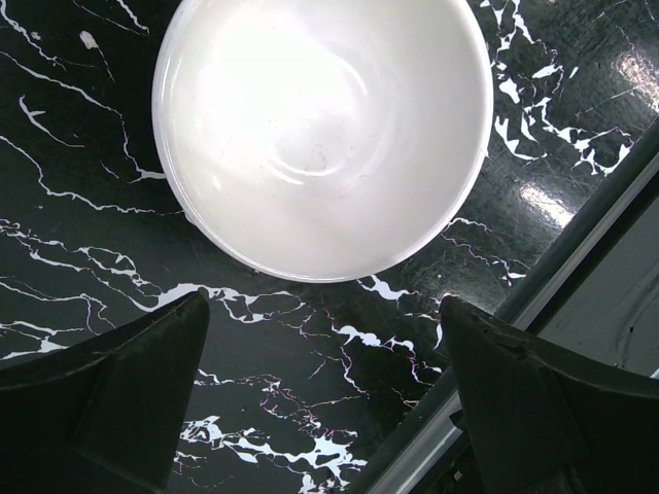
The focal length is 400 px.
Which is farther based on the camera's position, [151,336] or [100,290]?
[100,290]

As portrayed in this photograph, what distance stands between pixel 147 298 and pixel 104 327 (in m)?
0.028

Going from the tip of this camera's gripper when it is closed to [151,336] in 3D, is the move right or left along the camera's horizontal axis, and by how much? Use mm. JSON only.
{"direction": "left", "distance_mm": 43}

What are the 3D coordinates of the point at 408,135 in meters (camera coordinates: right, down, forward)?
(0.032, -0.048, 0.167)

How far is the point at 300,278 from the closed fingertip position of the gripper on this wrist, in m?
0.014

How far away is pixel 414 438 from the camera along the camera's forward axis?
30.1 centimetres

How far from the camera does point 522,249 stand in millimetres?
242

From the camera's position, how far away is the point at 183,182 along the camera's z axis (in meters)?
0.132

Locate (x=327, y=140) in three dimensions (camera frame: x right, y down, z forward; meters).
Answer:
(-0.001, -0.050, 0.182)

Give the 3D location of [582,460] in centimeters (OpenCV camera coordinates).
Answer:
(4.4, 3.6, 6.9)

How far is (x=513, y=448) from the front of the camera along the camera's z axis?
93mm

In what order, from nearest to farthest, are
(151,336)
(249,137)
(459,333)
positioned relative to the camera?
(151,336)
(459,333)
(249,137)

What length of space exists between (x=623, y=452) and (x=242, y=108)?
0.165m

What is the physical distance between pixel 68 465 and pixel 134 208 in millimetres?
139

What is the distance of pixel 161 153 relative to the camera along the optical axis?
0.128 meters

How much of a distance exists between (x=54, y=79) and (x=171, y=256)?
3.49 inches

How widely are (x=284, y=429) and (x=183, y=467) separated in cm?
6.9

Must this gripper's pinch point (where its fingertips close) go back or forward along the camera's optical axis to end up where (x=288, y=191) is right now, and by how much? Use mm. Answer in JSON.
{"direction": "forward", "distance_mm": 34}

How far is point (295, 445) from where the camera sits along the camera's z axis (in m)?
0.268

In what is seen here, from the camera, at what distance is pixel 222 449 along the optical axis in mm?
257

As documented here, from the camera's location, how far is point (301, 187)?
0.607ft

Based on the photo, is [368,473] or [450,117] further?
[368,473]

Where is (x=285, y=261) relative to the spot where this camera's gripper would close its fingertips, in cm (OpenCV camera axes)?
(-1.5, -1.5, 0.4)

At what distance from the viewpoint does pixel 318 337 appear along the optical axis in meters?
0.237

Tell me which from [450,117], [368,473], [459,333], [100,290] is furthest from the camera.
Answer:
[368,473]

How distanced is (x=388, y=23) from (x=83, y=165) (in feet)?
0.464

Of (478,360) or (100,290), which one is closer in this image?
(478,360)
